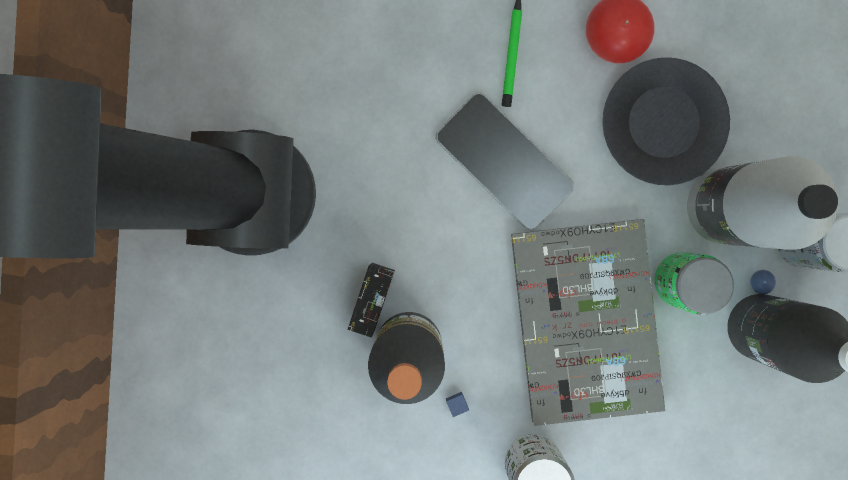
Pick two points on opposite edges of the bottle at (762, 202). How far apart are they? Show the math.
Physical size ~ 8.2 cm
Endpoints: (762, 161), (762, 247)
Size in pixels = 247 - 161 = 86 px
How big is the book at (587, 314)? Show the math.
Physical size ~ 21.8 cm
Endpoints: (577, 226), (599, 418)
Size in pixels = sqrt((599 - 577)**2 + (418 - 226)**2) = 193 px
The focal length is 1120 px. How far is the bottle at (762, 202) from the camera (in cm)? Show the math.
Depth = focal length * physical size / size in pixels = 1120 * 8.2 / 86 = 106.8 cm
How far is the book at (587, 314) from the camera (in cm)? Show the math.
Depth = focal length * physical size / size in pixels = 1120 * 21.8 / 193 = 126.5 cm
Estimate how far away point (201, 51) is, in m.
1.287
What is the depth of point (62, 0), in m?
1.045
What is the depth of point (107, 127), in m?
0.858
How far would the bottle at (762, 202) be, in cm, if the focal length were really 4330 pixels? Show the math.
Depth = focal length * physical size / size in pixels = 4330 * 8.2 / 86 = 412.9 cm
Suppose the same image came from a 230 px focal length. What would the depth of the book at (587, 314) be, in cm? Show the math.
Depth = focal length * physical size / size in pixels = 230 * 21.8 / 193 = 26.0 cm
